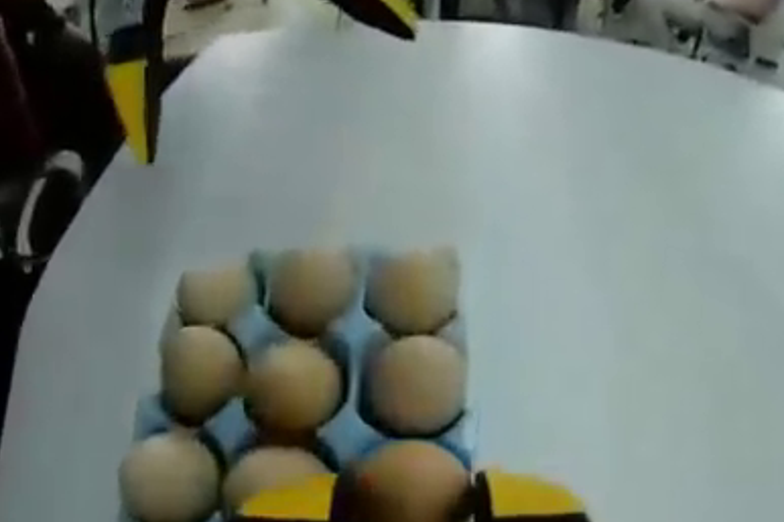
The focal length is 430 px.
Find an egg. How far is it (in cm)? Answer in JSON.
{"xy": [417, 372], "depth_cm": 15.3}
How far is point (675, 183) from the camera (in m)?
0.295
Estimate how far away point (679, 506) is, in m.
0.155
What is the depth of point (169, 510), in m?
0.119
